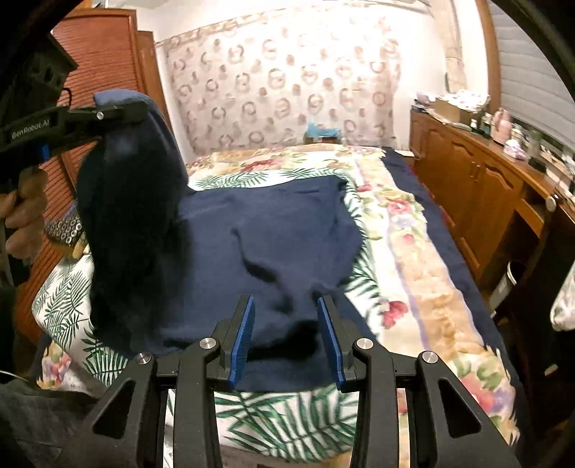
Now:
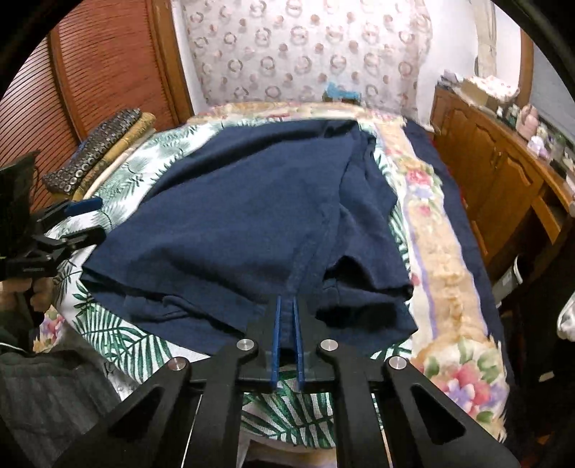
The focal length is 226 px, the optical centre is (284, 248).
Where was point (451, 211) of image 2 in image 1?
[435, 235]
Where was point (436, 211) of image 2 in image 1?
[419, 238]
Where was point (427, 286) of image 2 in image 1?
[416, 311]
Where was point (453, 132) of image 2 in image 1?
[431, 154]
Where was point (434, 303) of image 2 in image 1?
[425, 326]
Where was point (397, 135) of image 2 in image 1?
[377, 168]
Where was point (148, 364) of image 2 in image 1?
hidden
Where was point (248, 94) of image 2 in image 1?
[233, 141]
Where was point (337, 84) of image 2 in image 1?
[316, 123]
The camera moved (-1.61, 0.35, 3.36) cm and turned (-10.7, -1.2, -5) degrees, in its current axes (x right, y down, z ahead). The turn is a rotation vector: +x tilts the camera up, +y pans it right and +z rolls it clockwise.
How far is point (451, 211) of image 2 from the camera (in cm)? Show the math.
Match in image 1: (435, 235)
Lens distortion: too large to triangulate
Depth ≈ 59.8 cm
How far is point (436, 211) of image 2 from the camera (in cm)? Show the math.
Match in image 1: (419, 238)
Lens distortion: too large to triangulate
Depth ≈ 59.5 cm
